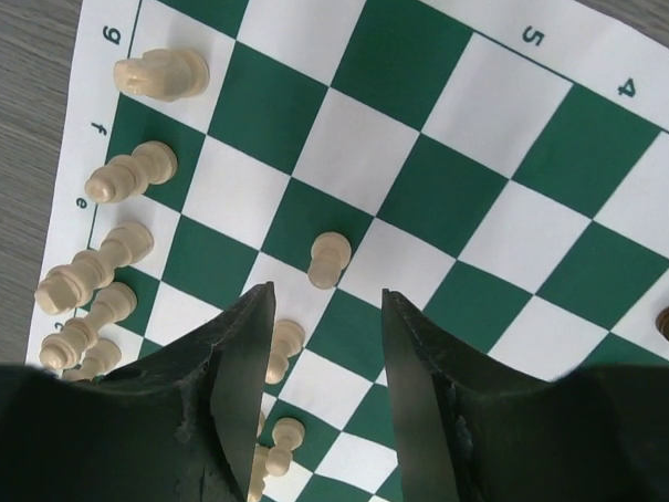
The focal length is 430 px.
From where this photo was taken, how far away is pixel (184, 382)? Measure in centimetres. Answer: 6.8 cm
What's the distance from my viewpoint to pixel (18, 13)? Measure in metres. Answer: 0.160 m
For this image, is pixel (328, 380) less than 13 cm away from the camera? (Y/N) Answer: N
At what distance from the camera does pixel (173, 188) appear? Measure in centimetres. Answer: 18.0 cm
